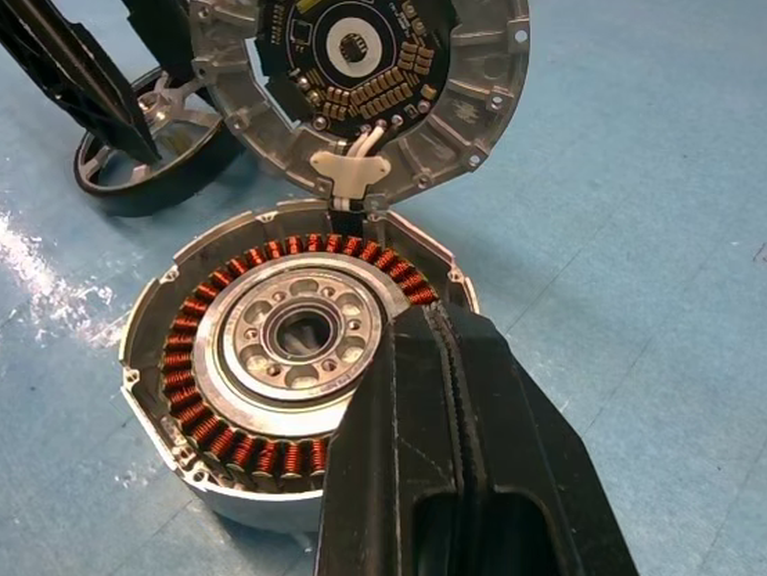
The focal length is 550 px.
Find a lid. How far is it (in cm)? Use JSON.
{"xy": [375, 87], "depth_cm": 15.8}
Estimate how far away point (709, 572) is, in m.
0.137
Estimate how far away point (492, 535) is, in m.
0.062
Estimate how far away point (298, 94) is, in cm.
16.6
